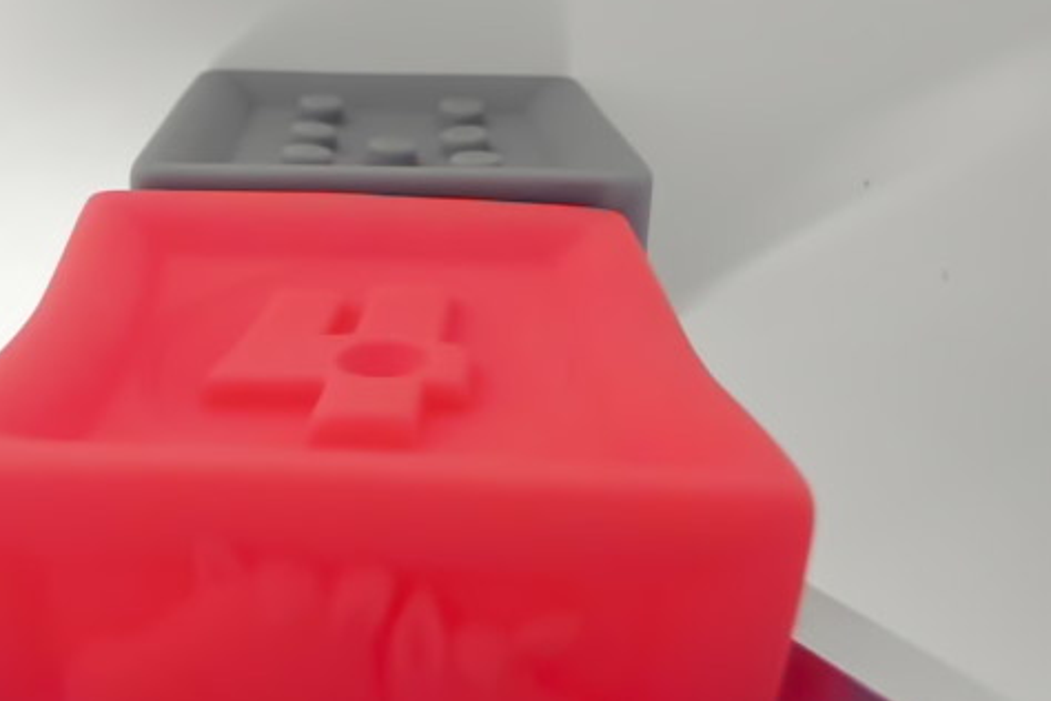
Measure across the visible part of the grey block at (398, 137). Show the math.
Actual span ≈ 5.8 cm
Endpoints: (168, 114), (643, 162)
Span in pixels = √((643 − 168)² + (162 − 114)²) = 477 px
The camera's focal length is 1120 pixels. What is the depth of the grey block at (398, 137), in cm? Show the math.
Depth = focal length × actual span / span in pixels = 1120 × 5.8 / 477 = 13.6 cm
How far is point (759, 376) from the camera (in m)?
0.179
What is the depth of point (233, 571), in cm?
7.1
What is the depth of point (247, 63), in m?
0.166
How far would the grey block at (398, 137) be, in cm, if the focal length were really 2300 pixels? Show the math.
Depth = focal length × actual span / span in pixels = 2300 × 5.8 / 477 = 28.0 cm
